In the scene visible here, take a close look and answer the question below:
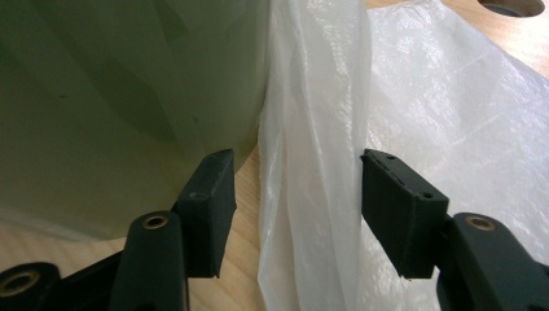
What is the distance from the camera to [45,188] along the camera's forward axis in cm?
8.5

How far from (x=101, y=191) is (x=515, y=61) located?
0.244 m

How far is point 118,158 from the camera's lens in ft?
0.290

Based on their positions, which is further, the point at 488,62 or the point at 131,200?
the point at 488,62

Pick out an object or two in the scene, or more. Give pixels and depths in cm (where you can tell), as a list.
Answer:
- bin (122, 103): 7.3 cm
- bag (317, 188)

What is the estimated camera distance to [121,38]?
0.060 meters

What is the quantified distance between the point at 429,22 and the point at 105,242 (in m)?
0.232

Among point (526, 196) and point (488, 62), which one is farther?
point (488, 62)

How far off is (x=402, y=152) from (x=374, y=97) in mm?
38

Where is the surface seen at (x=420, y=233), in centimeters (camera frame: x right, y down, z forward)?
(3.8, 2.0, 7.2)

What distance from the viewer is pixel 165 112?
85 millimetres

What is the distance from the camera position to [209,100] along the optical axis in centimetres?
9.5

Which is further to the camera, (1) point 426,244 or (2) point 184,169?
(2) point 184,169

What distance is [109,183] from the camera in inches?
3.76

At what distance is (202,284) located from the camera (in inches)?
4.59

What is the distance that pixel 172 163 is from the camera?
0.104m

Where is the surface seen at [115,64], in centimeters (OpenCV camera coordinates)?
(-3.6, -2.1, 6.4)

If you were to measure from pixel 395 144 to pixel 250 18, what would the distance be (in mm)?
95
